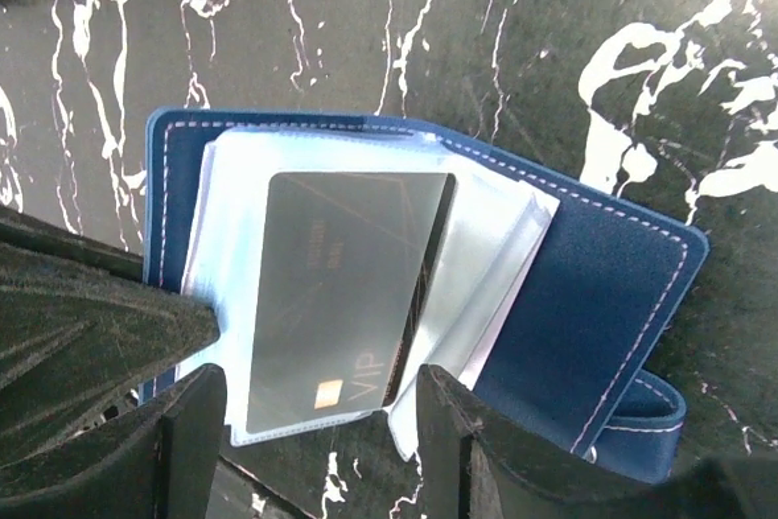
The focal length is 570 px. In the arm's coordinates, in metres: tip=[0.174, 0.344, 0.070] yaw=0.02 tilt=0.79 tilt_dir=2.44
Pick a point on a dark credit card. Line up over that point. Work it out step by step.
Dark credit card: pixel (352, 223)
Spot straight below the gripper: (379, 338)
Offset right in the picture ≈ 0.001 m
Offset up in the picture ≈ 0.037 m
Picture right, in the arm's axes = (cos(yaw), sin(yaw)) = (cos(0.02), sin(0.02)) = (1.000, 0.020)
Picture up, in the arm's axes = (-sin(yaw), cos(yaw)) = (-0.020, 1.000)
Move = offset right × picture right + offset up × picture up = 0.001 × (1.000, 0.020) + 0.037 × (-0.020, 1.000) = (0.000, 0.037) m
New position = tip + move = (0.174, 0.344) + (0.000, 0.037) = (0.174, 0.381) m
Distance to move = √(0.000² + 0.037²) = 0.037 m
Already lined up (within 0.02 m)? 0.037 ≥ 0.02, so no
